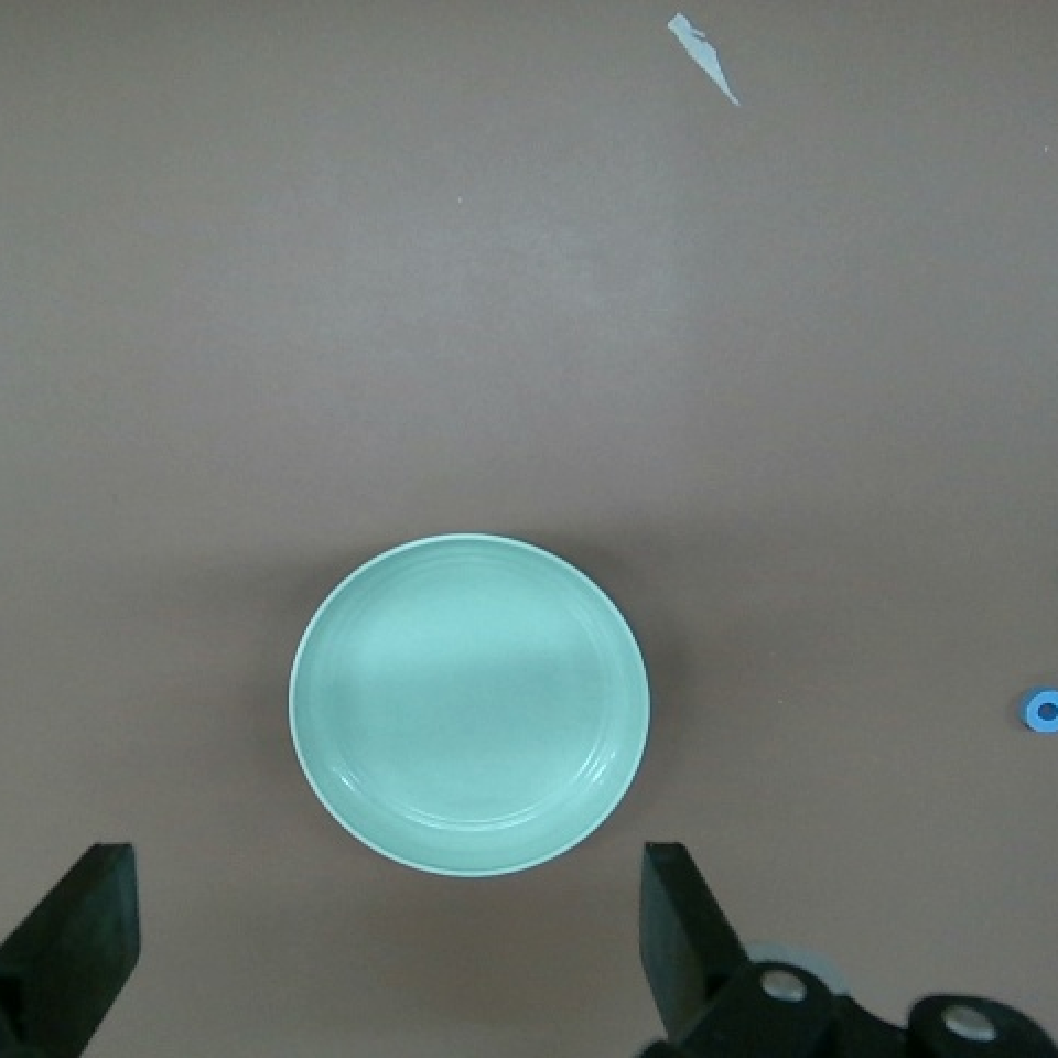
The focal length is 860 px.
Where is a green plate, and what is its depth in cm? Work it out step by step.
Location: (470, 684)
Edges: (344, 580), (592, 828)
Size in the image = √((592 − 344)² + (828 − 580)²) = 351 px
Physical size ≈ 19.4 cm
Depth = focal length × physical size / size in the image = 860 × 19.4 / 351 = 47.5 cm
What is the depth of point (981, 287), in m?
0.449
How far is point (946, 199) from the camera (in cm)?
44.3
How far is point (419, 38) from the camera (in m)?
0.441
